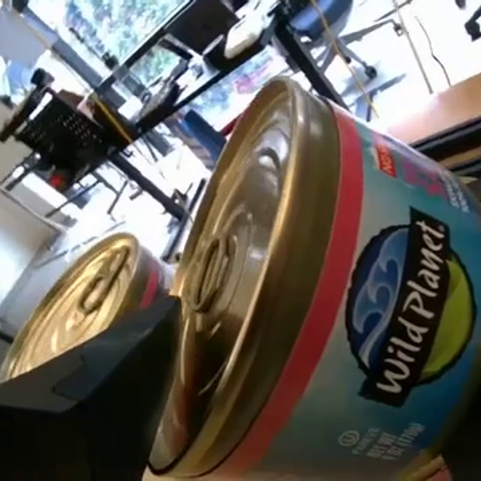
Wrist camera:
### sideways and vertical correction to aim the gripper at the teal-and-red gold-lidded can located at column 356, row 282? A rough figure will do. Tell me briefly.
The offset is 0 inches right and 1 inch up.

